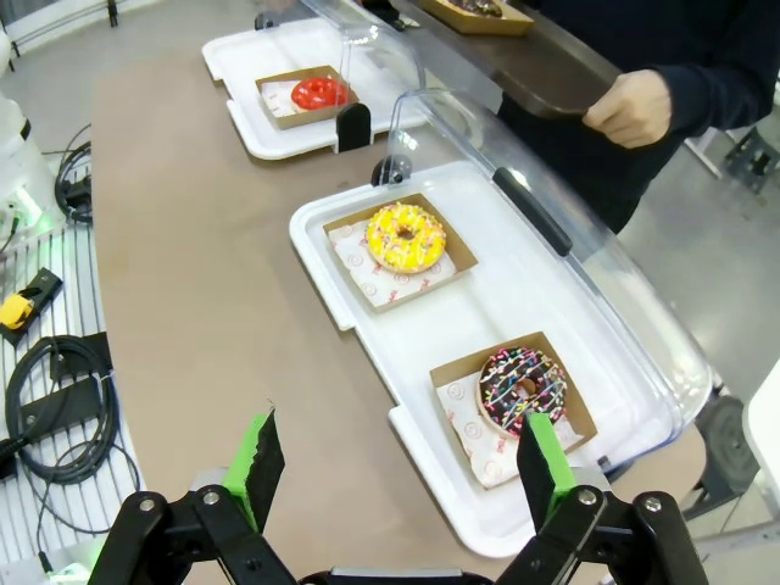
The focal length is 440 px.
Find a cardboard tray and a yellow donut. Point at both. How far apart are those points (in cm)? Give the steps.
Cardboard tray: at (294, 121), depth ~ 63.4 cm
Yellow donut: at (407, 238), depth ~ 51.9 cm
Gap in the image plane ~ 26.5 cm
Depth gap = 63.4 - 51.9 = 11.5 cm
Total distance = sqrt(gap in the image plane**2 + depth gap**2) = sqrt(26.5**2 + 11.5**2) = 28.9 cm
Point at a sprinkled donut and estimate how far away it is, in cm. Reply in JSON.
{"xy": [521, 378], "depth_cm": 42.6}
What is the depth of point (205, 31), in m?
2.572
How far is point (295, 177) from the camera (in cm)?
60.0
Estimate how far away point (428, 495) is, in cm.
39.7
